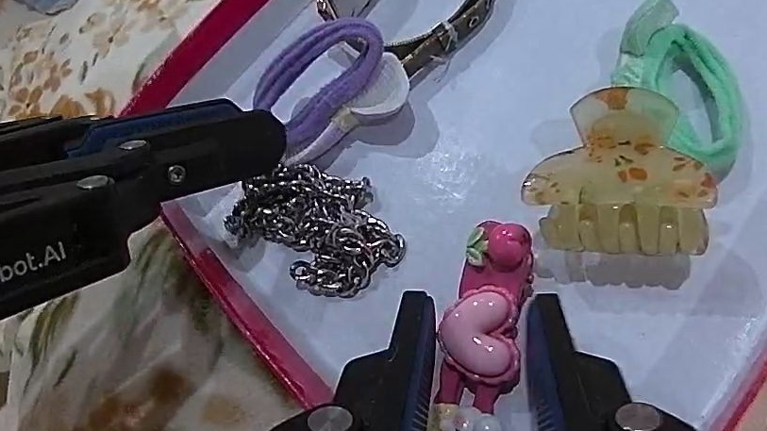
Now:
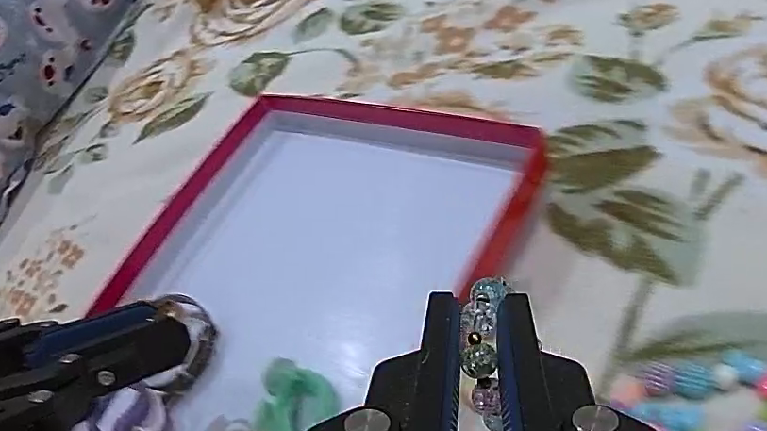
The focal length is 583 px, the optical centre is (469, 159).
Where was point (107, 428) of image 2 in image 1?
[284, 113]
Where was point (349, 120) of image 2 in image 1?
out of view
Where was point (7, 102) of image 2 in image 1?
out of view
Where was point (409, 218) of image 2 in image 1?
out of view
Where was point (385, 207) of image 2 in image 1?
out of view
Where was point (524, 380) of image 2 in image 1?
on the gripper
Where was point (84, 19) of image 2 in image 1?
out of view
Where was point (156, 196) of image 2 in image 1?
out of view
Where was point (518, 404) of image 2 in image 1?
on the gripper
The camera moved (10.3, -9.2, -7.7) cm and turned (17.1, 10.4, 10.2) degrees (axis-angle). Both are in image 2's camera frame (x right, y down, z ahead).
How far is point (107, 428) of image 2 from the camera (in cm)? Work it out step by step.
Match in image 1: (284, 113)
Lens distortion: too large to triangulate
Depth ≈ 24.0 cm
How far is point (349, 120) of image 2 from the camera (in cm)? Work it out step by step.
Match in image 1: out of view, so can't triangulate
Depth ≈ 35.7 cm
